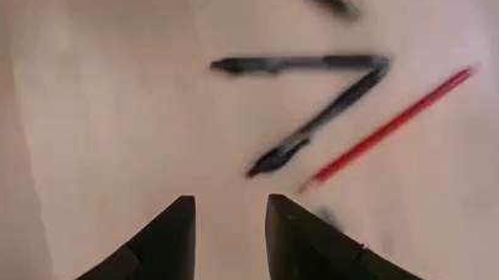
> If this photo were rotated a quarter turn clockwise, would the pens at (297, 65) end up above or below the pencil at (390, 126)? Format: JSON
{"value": "above"}
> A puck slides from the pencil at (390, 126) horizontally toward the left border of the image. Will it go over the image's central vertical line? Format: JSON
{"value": "yes"}
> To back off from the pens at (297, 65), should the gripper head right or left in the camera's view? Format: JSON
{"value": "left"}
